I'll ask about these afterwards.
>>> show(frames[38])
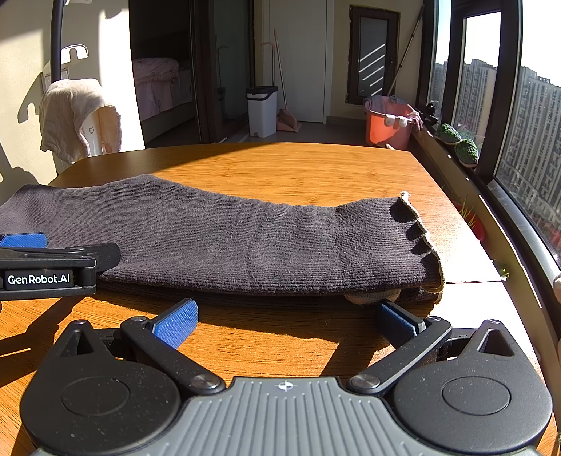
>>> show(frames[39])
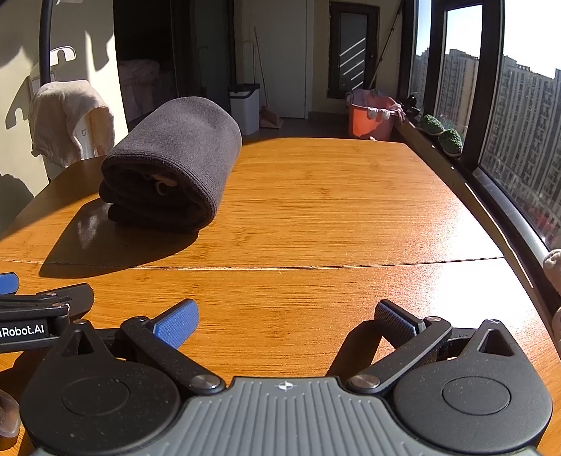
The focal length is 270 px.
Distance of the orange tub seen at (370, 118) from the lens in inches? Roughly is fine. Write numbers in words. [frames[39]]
sixty-eight inches
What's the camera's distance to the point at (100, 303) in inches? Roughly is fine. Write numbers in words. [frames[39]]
six inches
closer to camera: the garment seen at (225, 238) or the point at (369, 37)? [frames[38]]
the garment seen at (225, 238)
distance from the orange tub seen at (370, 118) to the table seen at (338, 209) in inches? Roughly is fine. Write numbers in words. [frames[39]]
sixty-nine inches
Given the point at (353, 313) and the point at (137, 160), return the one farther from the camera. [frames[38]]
the point at (137, 160)
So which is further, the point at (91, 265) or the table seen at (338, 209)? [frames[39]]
the table seen at (338, 209)
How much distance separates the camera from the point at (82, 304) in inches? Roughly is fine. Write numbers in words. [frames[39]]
five inches
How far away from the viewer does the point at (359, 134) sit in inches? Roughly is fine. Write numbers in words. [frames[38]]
eighty-two inches
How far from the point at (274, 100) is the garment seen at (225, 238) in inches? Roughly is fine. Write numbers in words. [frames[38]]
seventy-nine inches
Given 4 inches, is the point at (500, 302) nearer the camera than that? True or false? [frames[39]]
false
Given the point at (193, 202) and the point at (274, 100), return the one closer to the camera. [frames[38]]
the point at (193, 202)
